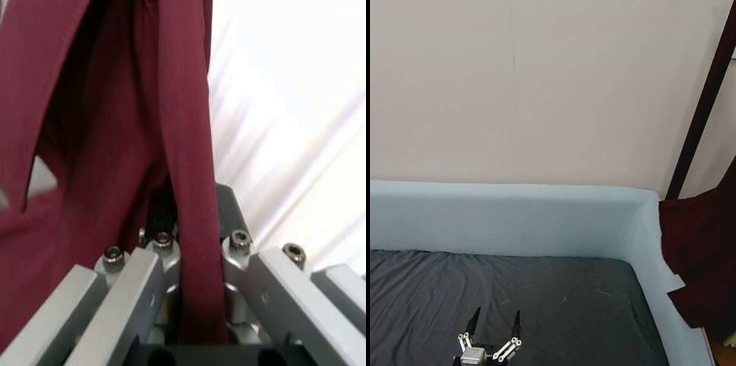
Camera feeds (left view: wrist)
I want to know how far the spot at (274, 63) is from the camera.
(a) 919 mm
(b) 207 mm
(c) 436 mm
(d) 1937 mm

c

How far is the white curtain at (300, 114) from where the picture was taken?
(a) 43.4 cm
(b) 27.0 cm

a

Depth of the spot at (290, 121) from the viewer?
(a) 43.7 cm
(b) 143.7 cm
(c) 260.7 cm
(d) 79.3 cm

a

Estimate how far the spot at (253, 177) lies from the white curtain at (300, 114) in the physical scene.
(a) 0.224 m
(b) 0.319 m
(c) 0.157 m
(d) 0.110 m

d

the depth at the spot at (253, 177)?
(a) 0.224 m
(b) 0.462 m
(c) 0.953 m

b

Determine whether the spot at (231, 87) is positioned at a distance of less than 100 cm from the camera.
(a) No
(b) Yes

b

